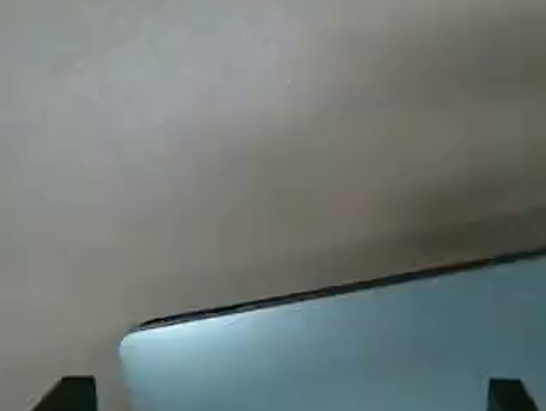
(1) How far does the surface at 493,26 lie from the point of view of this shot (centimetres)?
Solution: 24.2 centimeters.
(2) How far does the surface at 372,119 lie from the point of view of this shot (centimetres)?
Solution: 25.7 centimeters.
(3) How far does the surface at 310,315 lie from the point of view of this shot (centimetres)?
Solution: 26.9 centimeters.
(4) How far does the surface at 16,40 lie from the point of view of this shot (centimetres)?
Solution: 27.2 centimeters.
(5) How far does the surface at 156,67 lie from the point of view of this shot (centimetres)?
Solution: 26.7 centimeters.
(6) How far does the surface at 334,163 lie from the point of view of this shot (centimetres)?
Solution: 26.3 centimeters.
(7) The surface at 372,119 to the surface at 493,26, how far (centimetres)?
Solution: 5.8 centimeters.
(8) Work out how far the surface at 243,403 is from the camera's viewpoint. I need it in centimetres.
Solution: 28.3 centimeters.
